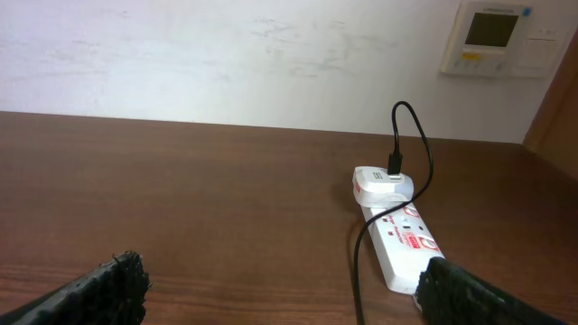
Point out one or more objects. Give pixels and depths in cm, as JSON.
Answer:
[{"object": "strip", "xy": [403, 248], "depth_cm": 30.5}, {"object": "white wall panel", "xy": [494, 36], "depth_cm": 53.3}]

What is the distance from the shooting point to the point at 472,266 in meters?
0.324

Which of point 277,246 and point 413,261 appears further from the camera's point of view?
point 277,246

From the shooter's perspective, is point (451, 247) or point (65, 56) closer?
point (451, 247)

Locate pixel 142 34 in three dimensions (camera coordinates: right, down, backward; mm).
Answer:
(-265, -233, -536)

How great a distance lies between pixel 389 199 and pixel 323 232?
9.0 centimetres

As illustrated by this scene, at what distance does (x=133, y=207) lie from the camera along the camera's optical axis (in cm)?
37.2

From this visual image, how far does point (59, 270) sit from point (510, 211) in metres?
0.566

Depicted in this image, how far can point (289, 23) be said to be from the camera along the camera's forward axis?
53.3 cm

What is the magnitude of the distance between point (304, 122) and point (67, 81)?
18.87 inches

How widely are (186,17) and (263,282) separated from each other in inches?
18.58

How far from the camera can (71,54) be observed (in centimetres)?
54.9

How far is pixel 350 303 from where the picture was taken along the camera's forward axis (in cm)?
27.4

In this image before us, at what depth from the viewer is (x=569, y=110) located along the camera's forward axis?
21.25 inches

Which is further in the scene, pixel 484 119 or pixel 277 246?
pixel 484 119

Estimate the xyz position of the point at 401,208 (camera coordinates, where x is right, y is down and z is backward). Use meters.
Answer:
(0.143, 0.058, -0.363)

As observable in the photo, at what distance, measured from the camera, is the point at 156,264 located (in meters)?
0.298

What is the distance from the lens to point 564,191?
481 mm
